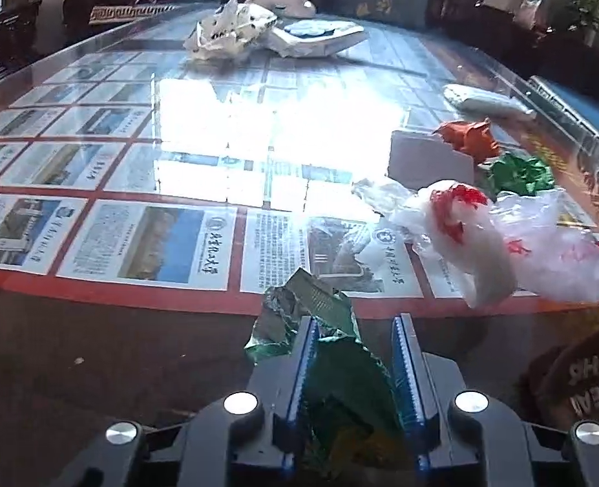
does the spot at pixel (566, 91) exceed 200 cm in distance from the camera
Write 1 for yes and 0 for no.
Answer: 0
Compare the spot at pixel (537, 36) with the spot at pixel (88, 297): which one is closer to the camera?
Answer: the spot at pixel (88, 297)
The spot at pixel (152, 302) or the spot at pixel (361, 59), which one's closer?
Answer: the spot at pixel (152, 302)
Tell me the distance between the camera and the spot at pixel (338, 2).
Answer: around 179 cm
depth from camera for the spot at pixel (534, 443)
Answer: around 6 cm
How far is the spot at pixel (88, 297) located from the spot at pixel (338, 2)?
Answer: around 207 cm
